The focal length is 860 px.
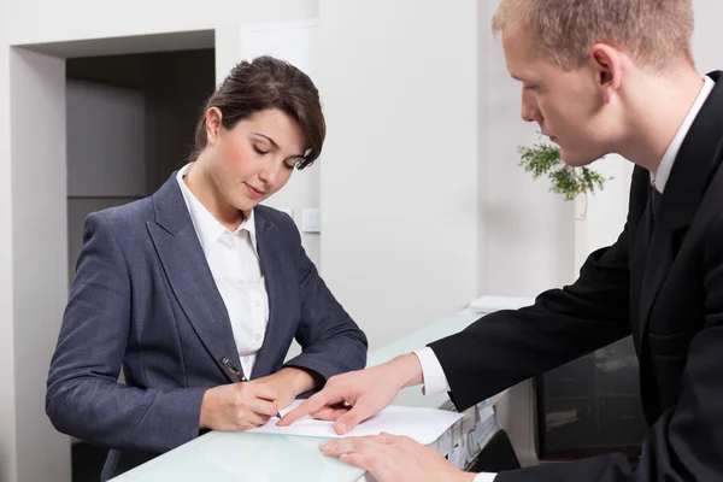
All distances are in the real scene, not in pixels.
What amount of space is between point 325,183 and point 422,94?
520 millimetres

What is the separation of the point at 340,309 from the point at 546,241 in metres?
1.78

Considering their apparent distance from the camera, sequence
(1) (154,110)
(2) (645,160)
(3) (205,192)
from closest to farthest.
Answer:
(2) (645,160) → (3) (205,192) → (1) (154,110)

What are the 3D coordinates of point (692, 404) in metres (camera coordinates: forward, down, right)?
(1.00, 0.19, 0.38)

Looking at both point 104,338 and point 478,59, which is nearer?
point 104,338

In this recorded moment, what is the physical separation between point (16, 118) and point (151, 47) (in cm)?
72

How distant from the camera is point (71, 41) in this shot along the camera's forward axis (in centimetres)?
399

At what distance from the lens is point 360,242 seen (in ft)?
11.3

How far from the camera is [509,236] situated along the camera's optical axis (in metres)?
3.56

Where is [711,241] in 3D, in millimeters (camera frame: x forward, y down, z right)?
(1038, 1, 421)

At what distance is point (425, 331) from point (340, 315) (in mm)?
811

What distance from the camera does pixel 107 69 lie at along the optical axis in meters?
5.62

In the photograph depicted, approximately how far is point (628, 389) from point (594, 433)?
191 millimetres

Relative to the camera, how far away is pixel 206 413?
4.62 feet

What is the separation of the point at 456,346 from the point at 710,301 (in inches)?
25.1

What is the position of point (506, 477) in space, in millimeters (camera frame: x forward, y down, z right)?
(1119, 307, 188)

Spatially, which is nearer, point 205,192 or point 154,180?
point 205,192

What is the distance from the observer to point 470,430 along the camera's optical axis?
186 centimetres

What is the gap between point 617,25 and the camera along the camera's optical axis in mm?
1083

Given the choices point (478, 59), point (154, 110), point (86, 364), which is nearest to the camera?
point (86, 364)

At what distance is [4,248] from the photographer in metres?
4.09

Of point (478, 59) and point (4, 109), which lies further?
point (4, 109)

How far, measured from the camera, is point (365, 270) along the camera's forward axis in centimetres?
344
